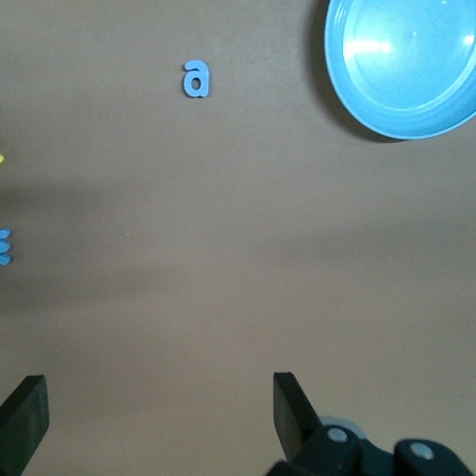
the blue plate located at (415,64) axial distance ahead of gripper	24cm
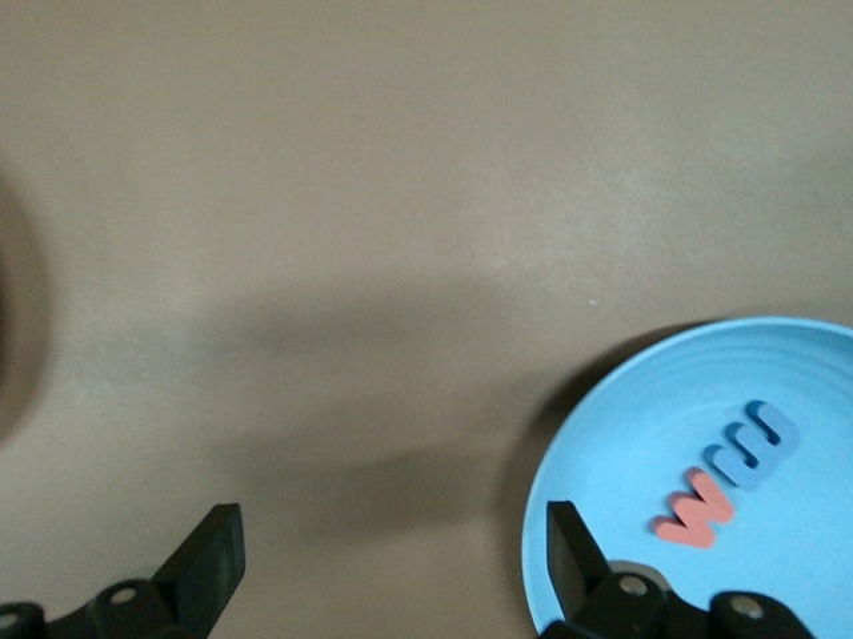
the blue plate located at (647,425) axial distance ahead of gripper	7cm
